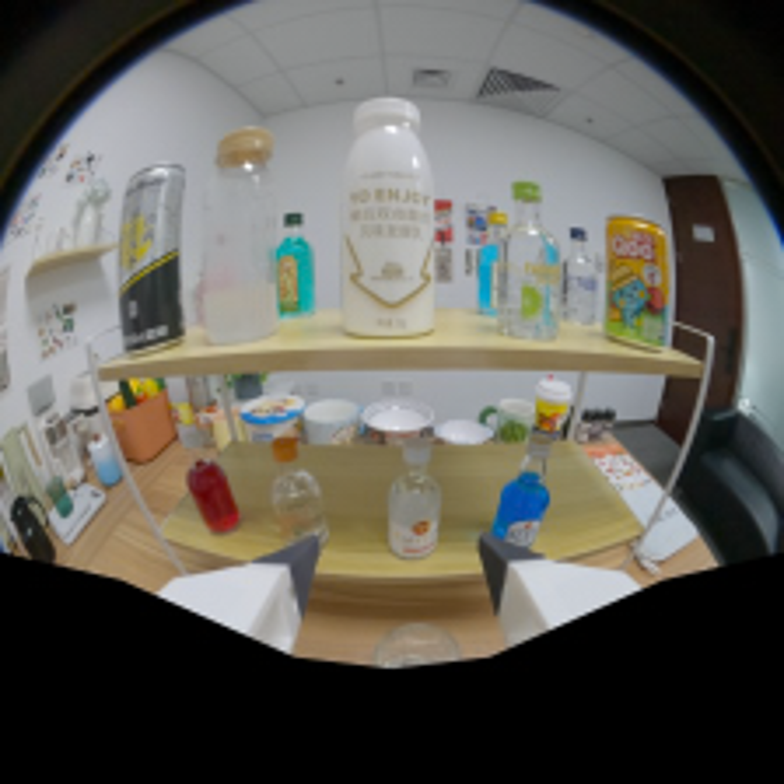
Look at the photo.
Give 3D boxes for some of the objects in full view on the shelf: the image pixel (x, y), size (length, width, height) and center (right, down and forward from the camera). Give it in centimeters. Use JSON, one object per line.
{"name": "clear bottle with cork", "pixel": [414, 502], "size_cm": [3.5, 2.4, 9.9], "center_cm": [1.5, 8.4, 20.4]}

